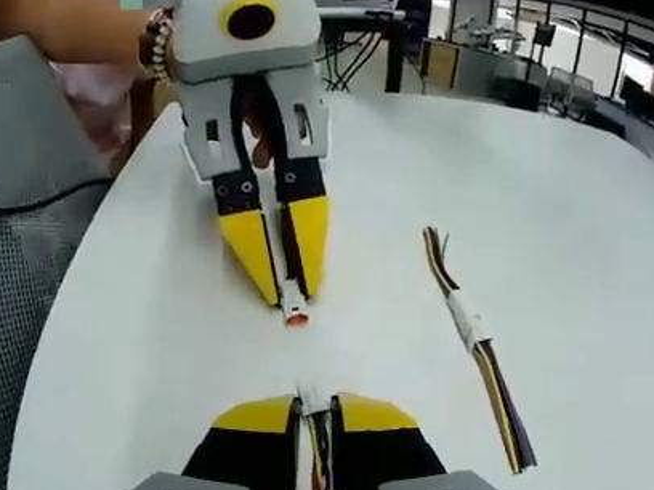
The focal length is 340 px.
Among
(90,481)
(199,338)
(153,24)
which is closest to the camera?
(90,481)

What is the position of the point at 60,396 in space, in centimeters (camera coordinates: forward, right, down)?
(10.8, -12.2, 7.0)

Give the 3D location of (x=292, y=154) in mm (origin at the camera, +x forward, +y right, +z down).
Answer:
(171, -17, -47)

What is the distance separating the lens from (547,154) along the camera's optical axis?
1.337ft

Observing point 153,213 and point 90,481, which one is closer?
point 90,481

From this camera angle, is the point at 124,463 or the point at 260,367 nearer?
the point at 124,463

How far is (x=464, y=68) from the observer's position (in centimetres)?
429.5

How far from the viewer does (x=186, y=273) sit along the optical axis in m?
0.180

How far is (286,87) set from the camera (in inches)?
6.85

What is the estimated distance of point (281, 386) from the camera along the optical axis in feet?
0.433

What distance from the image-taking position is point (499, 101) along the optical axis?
4426mm

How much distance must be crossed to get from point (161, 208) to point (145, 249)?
0.048 meters

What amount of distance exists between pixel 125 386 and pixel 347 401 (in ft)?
0.316

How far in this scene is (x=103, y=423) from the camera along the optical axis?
0.343 feet

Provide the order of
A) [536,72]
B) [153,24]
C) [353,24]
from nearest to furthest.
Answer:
[153,24], [353,24], [536,72]

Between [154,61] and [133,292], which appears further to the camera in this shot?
[154,61]

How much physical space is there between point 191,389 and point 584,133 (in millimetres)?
891

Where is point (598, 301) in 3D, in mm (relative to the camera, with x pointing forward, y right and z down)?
(178, 190, 38)

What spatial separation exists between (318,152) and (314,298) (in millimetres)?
76

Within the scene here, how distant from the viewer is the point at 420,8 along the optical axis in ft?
16.075

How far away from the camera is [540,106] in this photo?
427.8 cm

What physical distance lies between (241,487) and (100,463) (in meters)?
0.087

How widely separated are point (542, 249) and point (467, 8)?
7.129m
